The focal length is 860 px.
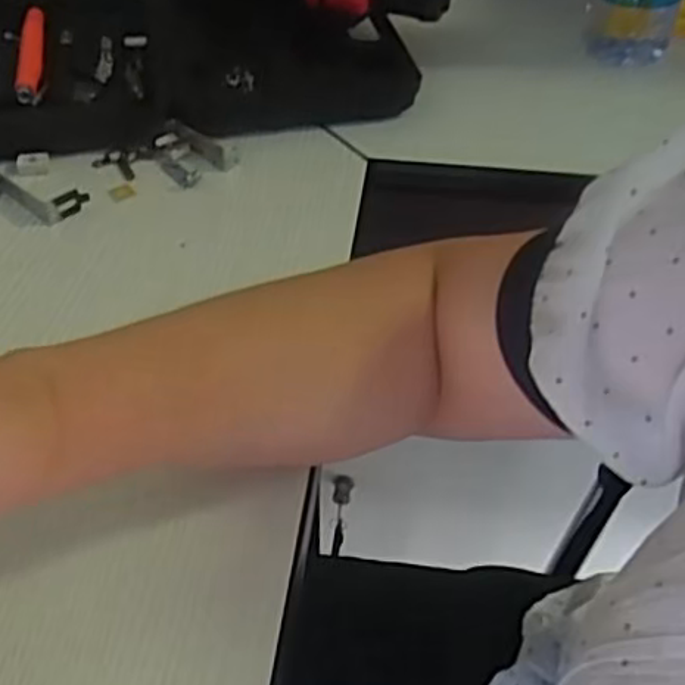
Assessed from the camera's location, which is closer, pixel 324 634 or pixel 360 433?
pixel 360 433

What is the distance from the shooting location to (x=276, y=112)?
22.85 inches

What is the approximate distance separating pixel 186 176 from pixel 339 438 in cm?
24.8

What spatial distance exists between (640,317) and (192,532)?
0.638ft

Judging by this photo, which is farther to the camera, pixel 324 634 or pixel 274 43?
pixel 274 43

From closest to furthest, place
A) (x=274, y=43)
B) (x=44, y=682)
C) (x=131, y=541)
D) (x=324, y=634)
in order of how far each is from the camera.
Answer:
(x=44, y=682)
(x=131, y=541)
(x=324, y=634)
(x=274, y=43)

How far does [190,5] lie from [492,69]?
230 millimetres

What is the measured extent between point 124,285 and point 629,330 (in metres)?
0.278

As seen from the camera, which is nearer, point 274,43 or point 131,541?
point 131,541

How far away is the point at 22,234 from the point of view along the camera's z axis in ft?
1.634

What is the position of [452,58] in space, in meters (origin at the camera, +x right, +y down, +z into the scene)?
(0.081, -0.213, 0.645)

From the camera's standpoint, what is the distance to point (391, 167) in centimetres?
56.0

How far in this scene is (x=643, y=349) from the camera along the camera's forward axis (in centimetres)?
31.3

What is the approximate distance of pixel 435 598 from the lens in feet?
1.900

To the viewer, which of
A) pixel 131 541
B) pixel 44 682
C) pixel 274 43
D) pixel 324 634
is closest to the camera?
pixel 44 682

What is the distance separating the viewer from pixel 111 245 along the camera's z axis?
49.0cm

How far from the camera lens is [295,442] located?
1.144 ft

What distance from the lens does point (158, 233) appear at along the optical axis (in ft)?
1.639

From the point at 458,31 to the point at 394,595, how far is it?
42.1 cm

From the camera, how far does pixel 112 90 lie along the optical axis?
0.583m

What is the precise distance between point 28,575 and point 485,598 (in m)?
0.337

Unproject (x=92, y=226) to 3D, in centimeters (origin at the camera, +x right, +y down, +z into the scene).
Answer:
(-14.9, -6.9, 50.0)

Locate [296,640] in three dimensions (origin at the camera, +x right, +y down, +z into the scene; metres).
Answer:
(-0.029, 0.180, 0.529)
